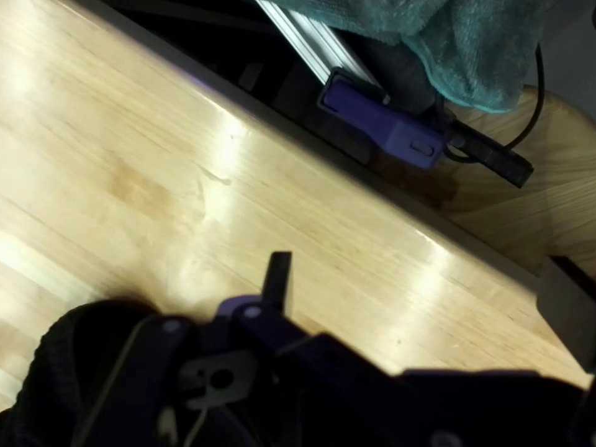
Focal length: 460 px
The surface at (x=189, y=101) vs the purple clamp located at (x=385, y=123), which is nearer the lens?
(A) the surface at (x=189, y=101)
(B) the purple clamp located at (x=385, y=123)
B

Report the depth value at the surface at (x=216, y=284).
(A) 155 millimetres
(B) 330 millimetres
B

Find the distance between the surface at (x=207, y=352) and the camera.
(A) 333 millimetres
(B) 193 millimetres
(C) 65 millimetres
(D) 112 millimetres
D

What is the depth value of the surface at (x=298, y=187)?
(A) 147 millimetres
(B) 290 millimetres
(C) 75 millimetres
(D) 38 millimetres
B

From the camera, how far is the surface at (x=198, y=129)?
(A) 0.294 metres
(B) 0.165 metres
A

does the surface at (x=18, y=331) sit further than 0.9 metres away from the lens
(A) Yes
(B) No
B

